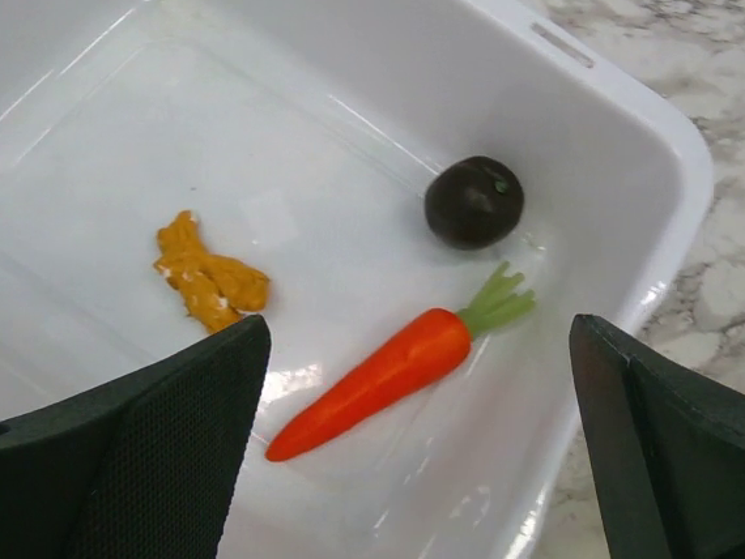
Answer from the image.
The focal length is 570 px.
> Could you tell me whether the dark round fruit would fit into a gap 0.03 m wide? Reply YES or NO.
NO.
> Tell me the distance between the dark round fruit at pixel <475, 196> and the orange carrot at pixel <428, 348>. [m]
Estimated: 0.099 m.
